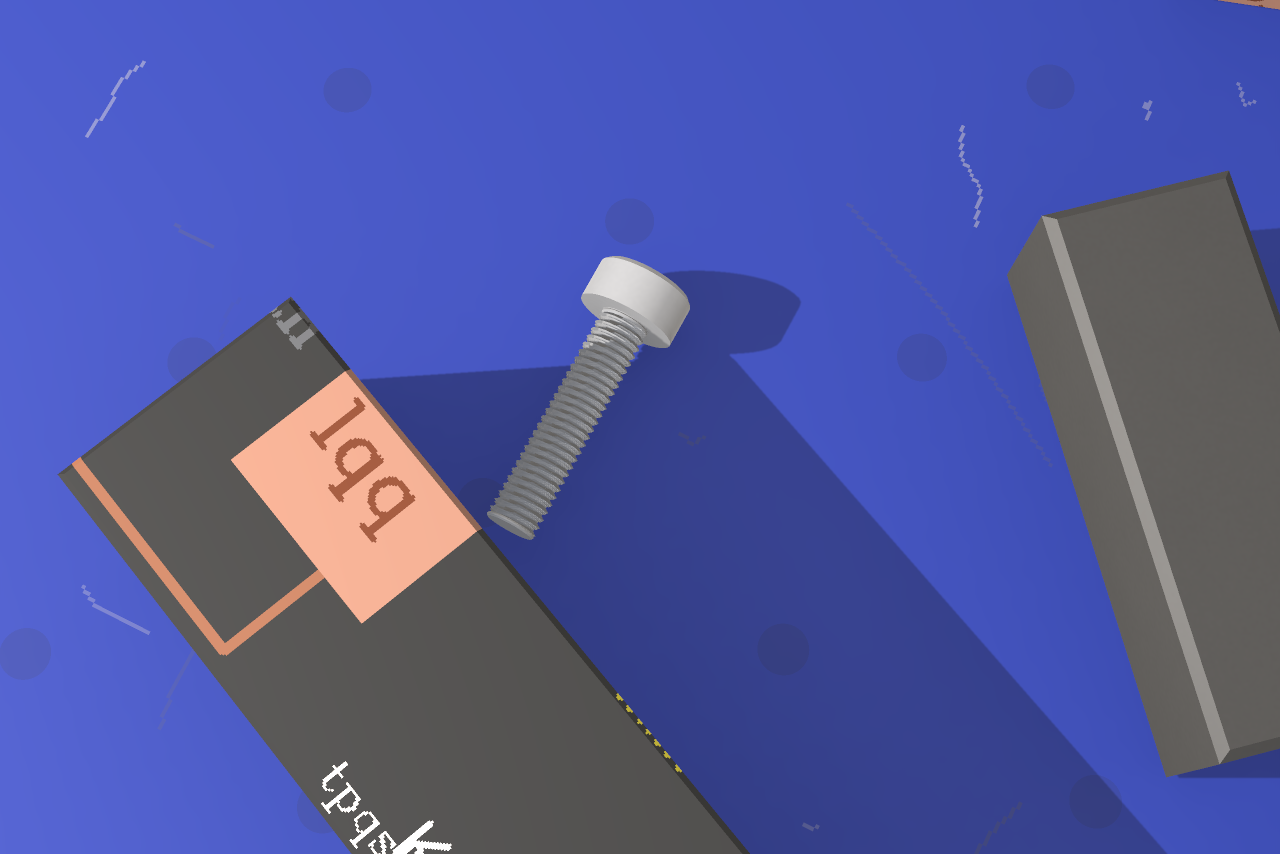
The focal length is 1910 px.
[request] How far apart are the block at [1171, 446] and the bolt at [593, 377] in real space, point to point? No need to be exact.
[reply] 8 centimetres.
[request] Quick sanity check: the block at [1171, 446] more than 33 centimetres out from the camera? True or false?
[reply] False.
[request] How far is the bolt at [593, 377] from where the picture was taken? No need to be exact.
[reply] 28 centimetres.
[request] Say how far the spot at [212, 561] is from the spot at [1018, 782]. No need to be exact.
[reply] 12 centimetres.
